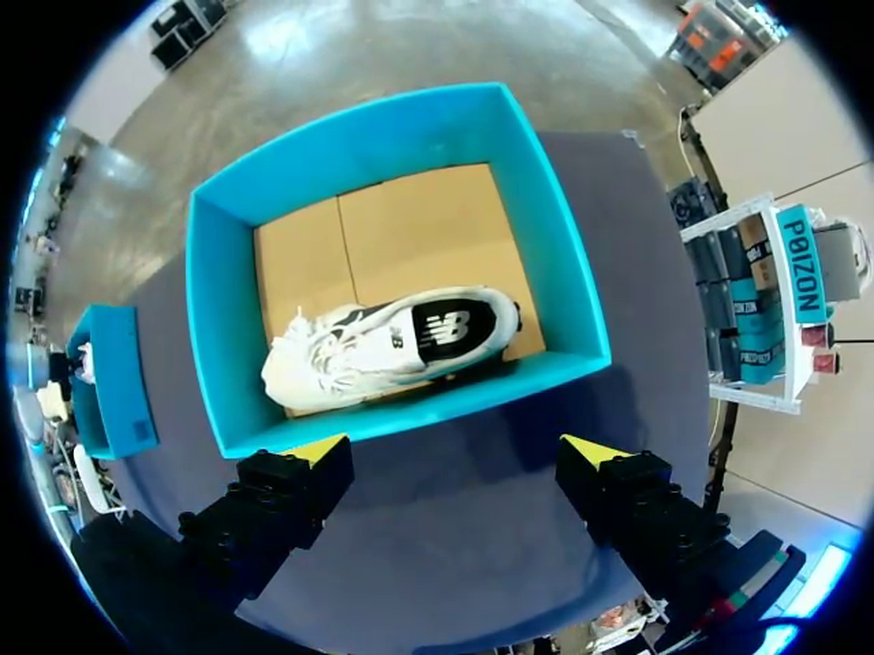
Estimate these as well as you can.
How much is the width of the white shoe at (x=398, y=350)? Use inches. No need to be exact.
Best guess: 3 inches.

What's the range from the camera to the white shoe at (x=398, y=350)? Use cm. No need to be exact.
Close to 23 centimetres.

